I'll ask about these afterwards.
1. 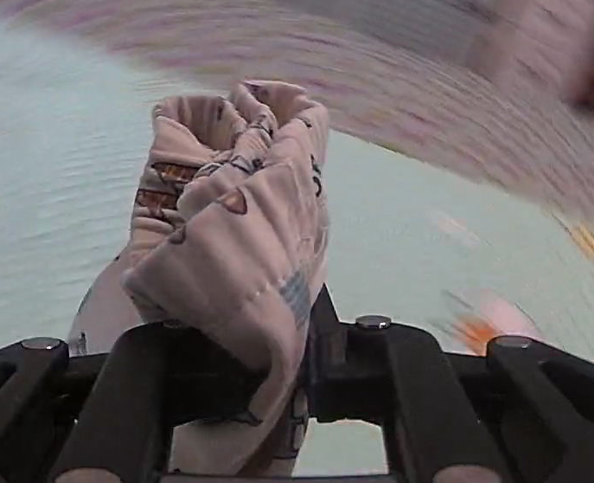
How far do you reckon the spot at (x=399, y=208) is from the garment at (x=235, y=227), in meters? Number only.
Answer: 0.643
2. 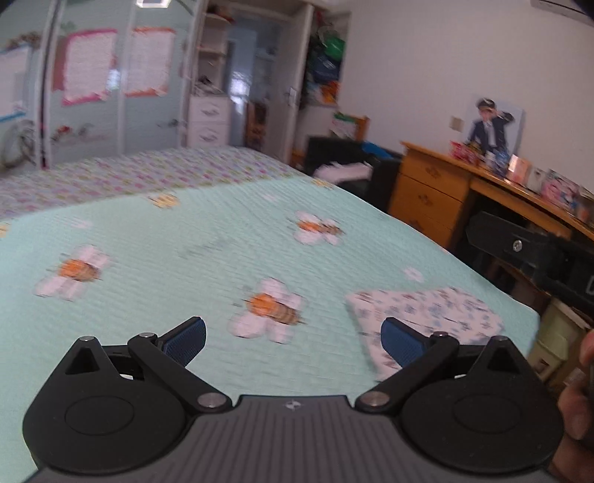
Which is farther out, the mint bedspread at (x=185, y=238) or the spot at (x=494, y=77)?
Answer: spot at (x=494, y=77)
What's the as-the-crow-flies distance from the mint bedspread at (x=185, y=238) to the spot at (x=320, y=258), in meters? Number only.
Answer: 0.276
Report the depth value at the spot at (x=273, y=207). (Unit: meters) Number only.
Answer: 0.740
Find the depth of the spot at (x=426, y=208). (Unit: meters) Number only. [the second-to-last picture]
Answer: 0.755
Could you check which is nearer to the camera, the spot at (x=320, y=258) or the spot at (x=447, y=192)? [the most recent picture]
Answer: spot at (x=320, y=258)
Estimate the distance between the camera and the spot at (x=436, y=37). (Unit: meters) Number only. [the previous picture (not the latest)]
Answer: 2.393
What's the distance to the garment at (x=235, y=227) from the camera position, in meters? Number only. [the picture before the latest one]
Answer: 0.097
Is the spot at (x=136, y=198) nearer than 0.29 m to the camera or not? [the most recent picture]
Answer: No
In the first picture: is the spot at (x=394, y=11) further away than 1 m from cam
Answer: Yes
